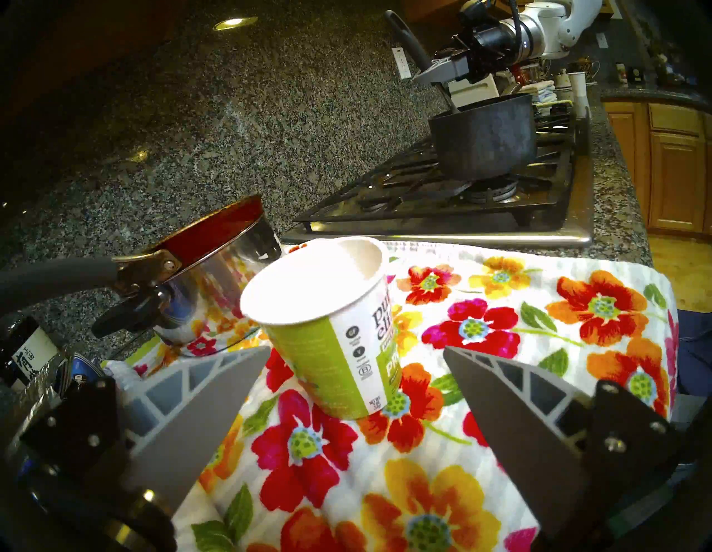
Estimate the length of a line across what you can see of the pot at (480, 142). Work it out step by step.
Actual span: about 13.5 cm
Opposite edges: (436, 152), (535, 126)
Apparent span = sqrt((535 - 436)^2 + (152 - 126)^2) = 102 px
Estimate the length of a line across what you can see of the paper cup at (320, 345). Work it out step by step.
Actual span: about 11.4 cm
Opposite edges: (310, 242), (328, 414)
Apparent span = sqrt((328 - 310)^2 + (414 - 242)^2) = 173 px
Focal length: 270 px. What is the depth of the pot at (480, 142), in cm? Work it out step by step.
Distance from the camera = focal length * actual span / apparent span = 270 * 13.5 / 102 = 35.7 cm
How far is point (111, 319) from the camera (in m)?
0.192
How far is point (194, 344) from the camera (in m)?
0.278
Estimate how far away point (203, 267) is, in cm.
24.5
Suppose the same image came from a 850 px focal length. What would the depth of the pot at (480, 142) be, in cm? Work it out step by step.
Distance from the camera = focal length * actual span / apparent span = 850 * 13.5 / 102 = 112.5 cm
